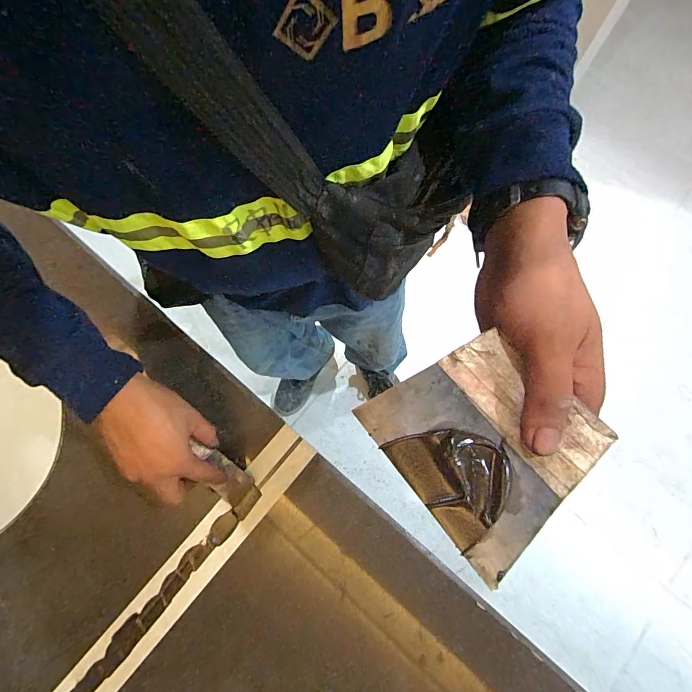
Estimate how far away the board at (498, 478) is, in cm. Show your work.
Endpoints: (353, 408), (495, 588)
Real span ≈ 12.5 cm
Apparent span = √((495 − 353)² + (588 − 408)²) = 229 px
Focal length ≈ 380 px
Distance = focal length × real span / apparent span = 380 × 12.5 / 229 = 20.7 cm
